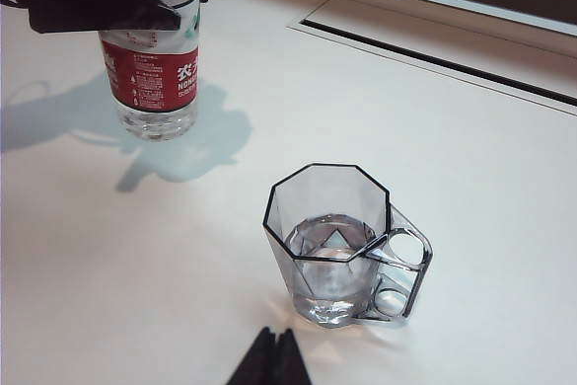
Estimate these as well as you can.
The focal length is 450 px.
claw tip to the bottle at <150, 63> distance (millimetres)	266
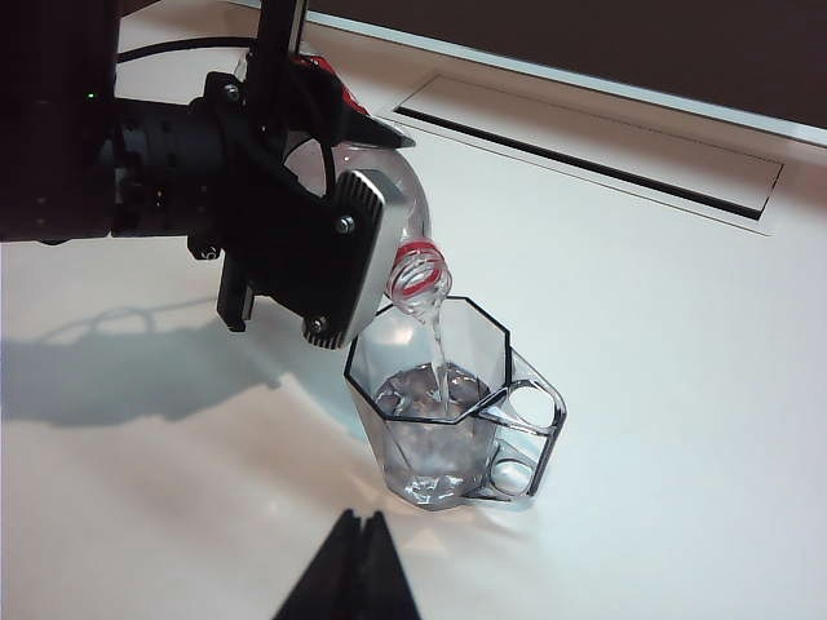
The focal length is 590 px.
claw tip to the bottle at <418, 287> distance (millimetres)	165
